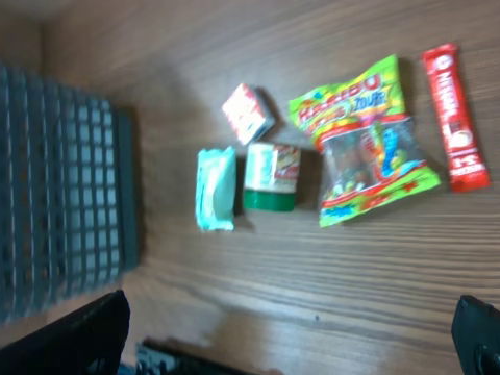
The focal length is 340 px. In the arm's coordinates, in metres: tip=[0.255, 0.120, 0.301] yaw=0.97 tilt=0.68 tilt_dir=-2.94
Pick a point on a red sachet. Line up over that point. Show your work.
Red sachet: at (468, 173)
Spot straight below the gripper: (436, 224)
Error right in the picture ≈ 0.031 m
Error up in the picture ≈ 0.055 m
Picture right, in the arm's axes = (cos(yaw), sin(yaw)) = (cos(0.97), sin(0.97)) = (0.565, 0.825)
Picture up, in the arm's axes = (-sin(yaw), cos(yaw)) = (-0.825, 0.565)
Move = error right × picture right + error up × picture up = 0.031 × (0.565, 0.825) + 0.055 × (-0.825, 0.565) = (-0.028, 0.057) m
Goal = tip + move = (0.255, 0.120) + (-0.028, 0.057) = (0.227, 0.177) m
Length of the move = √((-0.028)² + 0.057²) = 0.064 m
Lined up before the move (within 0.02 m)? 0.064 ≥ 0.02, so no
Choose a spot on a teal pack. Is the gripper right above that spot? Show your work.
Teal pack: at (216, 172)
Spot straight below the gripper: (436, 224)
Error right in the picture ≈ -0.292 m
Error up in the picture ≈ 0.063 m
Picture right, in the arm's axes = (cos(yaw), sin(yaw)) = (cos(0.97), sin(0.97)) = (0.565, 0.825)
Picture up, in the arm's axes = (-sin(yaw), cos(yaw)) = (-0.825, 0.565)
Move = error right × picture right + error up × picture up = -0.292 × (0.565, 0.825) + 0.063 × (-0.825, 0.565) = (-0.217, -0.205) m
Goal = tip + move = (0.255, 0.120) + (-0.217, -0.205) = (0.038, -0.085) m
Length of the move = √((-0.217)² + (-0.205)²) = 0.299 m
Lined up (within 0.02 m)? 0.299 ≥ 0.02, so no
